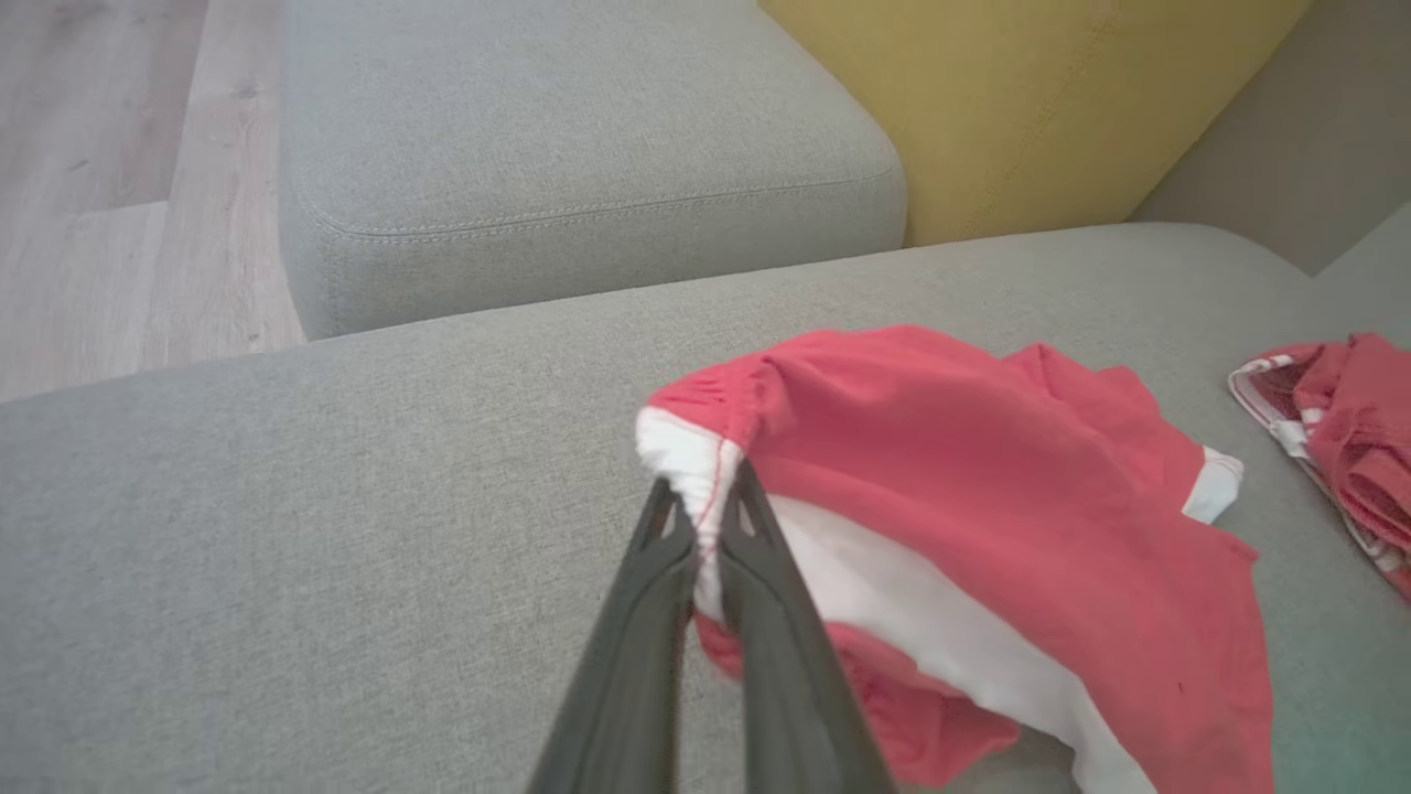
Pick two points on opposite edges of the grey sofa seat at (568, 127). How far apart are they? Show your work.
Real size ≈ 53.9 cm
Edges: (280, 172), (841, 86)
Size in the image = √((841 − 280)² + (172 − 86)²) = 568 px
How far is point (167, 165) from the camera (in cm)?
84.8
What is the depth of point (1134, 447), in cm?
24.0
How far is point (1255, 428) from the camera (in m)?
0.309
